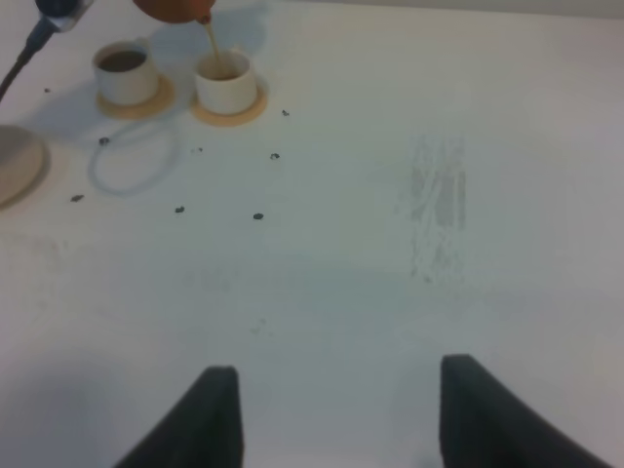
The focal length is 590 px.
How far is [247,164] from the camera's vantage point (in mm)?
516

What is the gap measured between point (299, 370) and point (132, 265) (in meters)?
0.157

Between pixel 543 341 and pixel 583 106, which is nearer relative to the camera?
pixel 543 341

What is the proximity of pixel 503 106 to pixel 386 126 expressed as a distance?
11.4cm

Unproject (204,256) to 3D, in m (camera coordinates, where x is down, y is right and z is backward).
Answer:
(0.014, -0.081, -0.450)

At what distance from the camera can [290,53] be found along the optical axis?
628mm

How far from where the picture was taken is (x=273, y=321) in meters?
0.410

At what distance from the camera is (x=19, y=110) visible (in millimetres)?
575

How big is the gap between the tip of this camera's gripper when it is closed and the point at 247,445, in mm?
255

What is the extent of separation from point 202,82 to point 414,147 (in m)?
0.198

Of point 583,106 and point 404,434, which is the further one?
point 583,106

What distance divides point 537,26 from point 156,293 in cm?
49.9

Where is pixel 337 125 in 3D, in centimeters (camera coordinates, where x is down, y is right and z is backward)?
(-10.5, 2.6, -54.7)

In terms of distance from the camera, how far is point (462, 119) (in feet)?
1.793

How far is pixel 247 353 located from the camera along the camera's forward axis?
394 millimetres

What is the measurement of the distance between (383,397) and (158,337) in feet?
0.515

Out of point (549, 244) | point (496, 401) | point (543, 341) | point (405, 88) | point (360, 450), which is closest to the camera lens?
point (496, 401)

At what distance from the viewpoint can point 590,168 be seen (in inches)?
19.62

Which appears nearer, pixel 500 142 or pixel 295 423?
pixel 295 423

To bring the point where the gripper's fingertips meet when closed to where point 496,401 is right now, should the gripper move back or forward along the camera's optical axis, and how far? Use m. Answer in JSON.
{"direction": "back", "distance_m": 0.024}

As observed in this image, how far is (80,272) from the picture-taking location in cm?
44.3

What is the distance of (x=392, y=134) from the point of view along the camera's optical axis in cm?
53.6

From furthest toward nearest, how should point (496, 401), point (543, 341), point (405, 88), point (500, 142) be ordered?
point (405, 88)
point (500, 142)
point (543, 341)
point (496, 401)

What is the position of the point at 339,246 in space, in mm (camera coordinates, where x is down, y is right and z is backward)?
(6, 23, -452)

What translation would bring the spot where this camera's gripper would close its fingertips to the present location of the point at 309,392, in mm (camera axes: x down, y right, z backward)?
(67, -5, -254)

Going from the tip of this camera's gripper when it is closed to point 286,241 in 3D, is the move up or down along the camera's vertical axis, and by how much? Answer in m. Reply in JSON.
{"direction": "up", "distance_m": 0.028}

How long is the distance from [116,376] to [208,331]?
0.212ft
